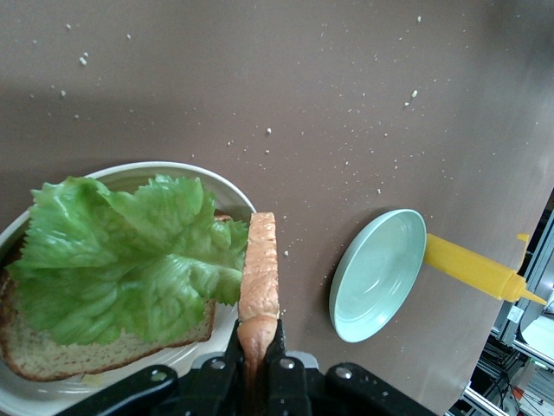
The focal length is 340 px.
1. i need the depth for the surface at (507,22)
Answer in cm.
49.8 centimeters
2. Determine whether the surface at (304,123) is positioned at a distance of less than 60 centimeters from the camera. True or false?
true
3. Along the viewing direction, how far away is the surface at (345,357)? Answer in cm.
53.5 centimeters
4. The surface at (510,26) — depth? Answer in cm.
50.6 centimeters
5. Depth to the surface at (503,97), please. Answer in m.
0.584 meters
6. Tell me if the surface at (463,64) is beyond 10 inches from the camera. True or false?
true
